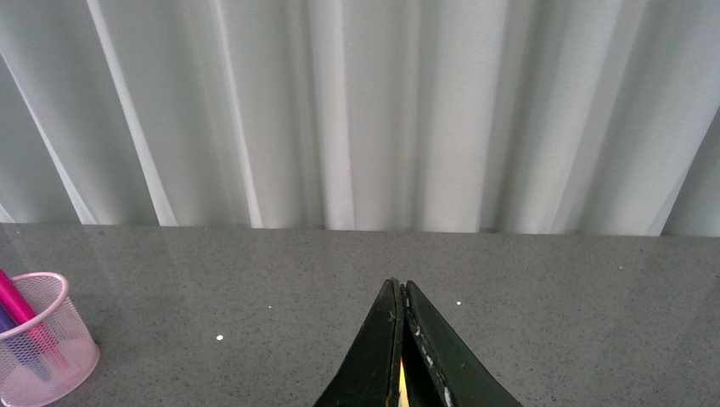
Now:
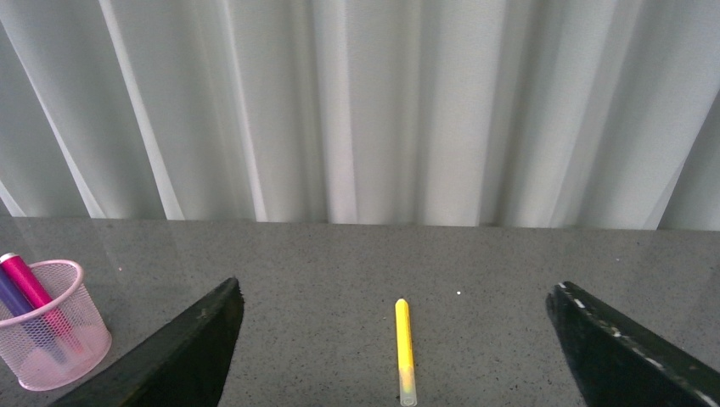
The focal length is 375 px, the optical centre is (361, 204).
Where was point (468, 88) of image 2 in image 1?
[468, 92]
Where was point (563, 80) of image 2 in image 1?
[565, 84]
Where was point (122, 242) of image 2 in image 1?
[113, 250]
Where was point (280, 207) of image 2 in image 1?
[276, 213]
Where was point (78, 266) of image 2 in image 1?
[63, 279]
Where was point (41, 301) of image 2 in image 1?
[24, 316]
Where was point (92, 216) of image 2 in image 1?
[83, 222]
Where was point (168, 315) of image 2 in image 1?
[159, 327]
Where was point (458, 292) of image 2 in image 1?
[458, 303]
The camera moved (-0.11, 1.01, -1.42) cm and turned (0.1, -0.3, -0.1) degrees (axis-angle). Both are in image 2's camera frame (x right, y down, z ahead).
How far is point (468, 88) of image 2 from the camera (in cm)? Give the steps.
Match in image 1: (468, 92)
Lens distortion: small
Without the rotation = (468, 92) rotated by (-0.1, 0.3, 0.1) degrees = (470, 93)
Shift in y = 93 - 88 = 5 px, too small to triangulate
Estimated depth: about 51.1 cm
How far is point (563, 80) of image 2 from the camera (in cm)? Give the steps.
Match in image 1: (565, 84)
Lens distortion: small
Without the rotation = (565, 84) rotated by (-0.1, 0.3, 0.1) degrees = (568, 85)
Shift in x = 568 - 563 = 5 px, too small to triangulate
Estimated depth: about 50.3 cm
